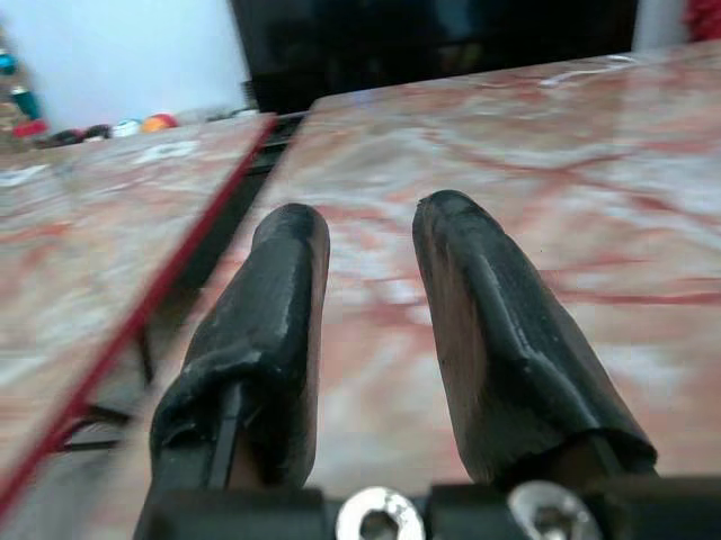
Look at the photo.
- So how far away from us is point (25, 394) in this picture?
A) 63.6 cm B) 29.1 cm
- B
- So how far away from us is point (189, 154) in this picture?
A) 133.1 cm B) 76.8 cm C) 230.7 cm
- B
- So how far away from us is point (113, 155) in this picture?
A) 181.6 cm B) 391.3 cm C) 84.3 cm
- C
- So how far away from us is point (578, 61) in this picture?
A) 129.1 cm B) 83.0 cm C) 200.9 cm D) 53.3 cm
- B
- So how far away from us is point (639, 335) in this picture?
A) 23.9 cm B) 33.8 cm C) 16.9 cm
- A
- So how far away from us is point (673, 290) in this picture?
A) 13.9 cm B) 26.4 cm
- B
